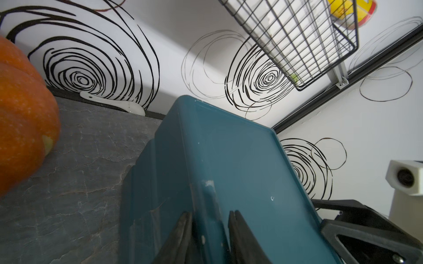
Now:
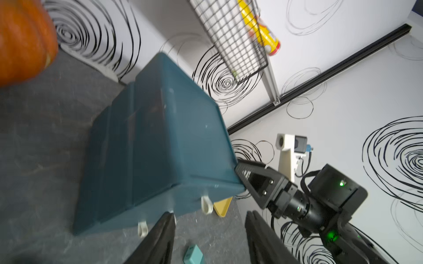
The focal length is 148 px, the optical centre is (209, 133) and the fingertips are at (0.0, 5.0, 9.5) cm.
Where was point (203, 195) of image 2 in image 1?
out of view
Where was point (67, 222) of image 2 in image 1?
out of view
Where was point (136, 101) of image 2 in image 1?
[159, 187]
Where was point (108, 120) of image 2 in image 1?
[133, 196]
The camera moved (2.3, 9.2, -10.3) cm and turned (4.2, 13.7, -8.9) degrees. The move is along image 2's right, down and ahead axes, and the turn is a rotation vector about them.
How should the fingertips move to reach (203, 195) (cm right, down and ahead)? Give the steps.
In image 1: out of view, so can't triangulate
Depth ≈ 20.7 cm
Right of the camera ≈ -0.8 cm
Down from the camera ≈ 8.1 cm
Offset = (right, down, depth) − fingertips = (-0.8, 8.1, 20.7) − (0.0, 5.0, 9.5) = (-0.8, 3.1, 11.2) cm
Would the fingertips close on that exact spot? no
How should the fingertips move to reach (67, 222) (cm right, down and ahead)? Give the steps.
In image 1: out of view, so can't triangulate
Depth ≈ 22.5 cm
Right of the camera ≈ -21.7 cm
Down from the camera ≈ 12.7 cm
Offset = (right, down, depth) − fingertips = (-21.7, 12.7, 22.5) − (0.0, 5.0, 9.5) = (-21.7, 7.7, 13.0) cm
Would the fingertips close on that exact spot? no
